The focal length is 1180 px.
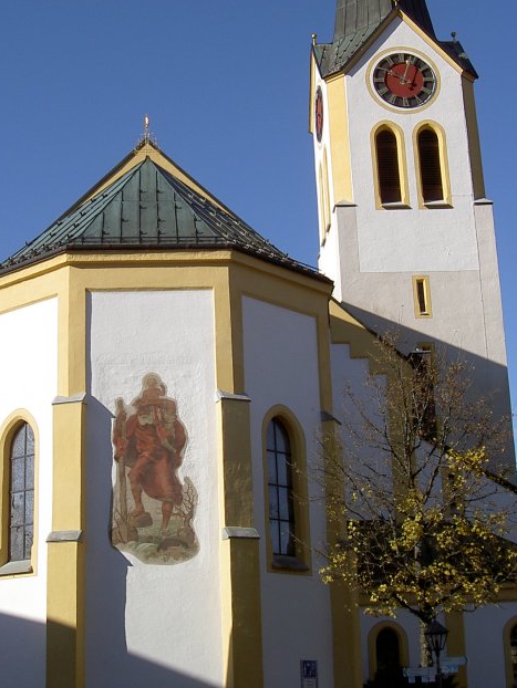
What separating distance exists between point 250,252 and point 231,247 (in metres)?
0.50

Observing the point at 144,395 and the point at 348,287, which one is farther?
the point at 348,287

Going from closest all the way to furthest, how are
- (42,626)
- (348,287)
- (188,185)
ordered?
(42,626) → (188,185) → (348,287)

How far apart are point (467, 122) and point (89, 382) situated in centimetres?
2023

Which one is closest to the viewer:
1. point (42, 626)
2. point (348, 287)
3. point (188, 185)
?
point (42, 626)

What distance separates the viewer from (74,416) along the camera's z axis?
21.9m

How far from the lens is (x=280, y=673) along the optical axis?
2190 cm

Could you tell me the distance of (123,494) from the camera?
21.8 metres

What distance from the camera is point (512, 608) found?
99.3ft

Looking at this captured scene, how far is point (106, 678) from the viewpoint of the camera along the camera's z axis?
2103cm

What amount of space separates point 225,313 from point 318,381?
300cm

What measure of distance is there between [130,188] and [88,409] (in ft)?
19.7

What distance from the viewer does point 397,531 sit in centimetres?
2387

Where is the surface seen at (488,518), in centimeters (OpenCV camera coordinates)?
(444, 336, 2329)

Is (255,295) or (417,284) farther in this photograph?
(417,284)

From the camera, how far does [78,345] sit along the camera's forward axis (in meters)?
22.5

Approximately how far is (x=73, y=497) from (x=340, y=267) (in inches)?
666

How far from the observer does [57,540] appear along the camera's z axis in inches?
836

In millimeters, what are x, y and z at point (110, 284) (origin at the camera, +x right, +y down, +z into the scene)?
(-2898, -1156, 22999)

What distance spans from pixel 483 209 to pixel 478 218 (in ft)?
1.07

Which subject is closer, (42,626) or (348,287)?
(42,626)

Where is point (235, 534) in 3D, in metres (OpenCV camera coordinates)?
(-0.42, 3.44, 21.53)

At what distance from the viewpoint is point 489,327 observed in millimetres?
36270
